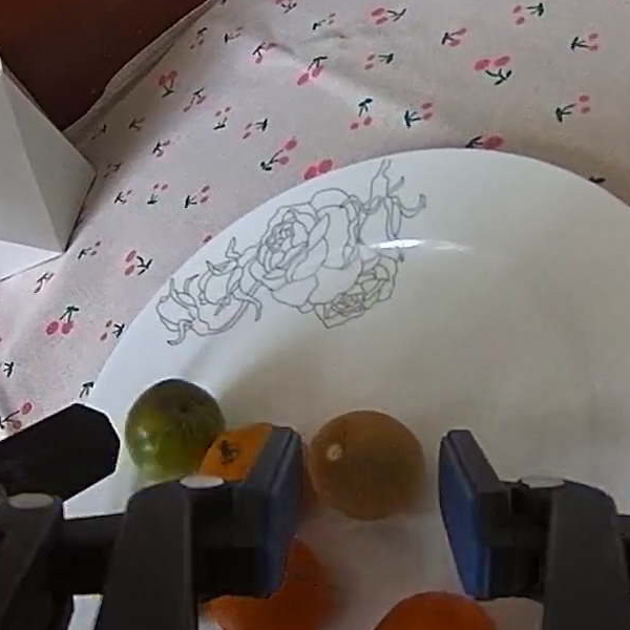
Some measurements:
Question: In the horizontal range covered by the brown fruit at (363, 456) and the green fruit at (171, 427), is the green fruit at (171, 427) at the left or right end?
Options: left | right
Answer: left

Question: Is the white plate at (486, 294) less or more of a hazard to an arm working on the left side of the view than to one on the right?
Options: more | less
Answer: less

Question: Poking the brown fruit at (363, 456) so it drifts toward the green fruit at (171, 427): left or right side, as the camera sees it?
Options: right | left
Answer: right

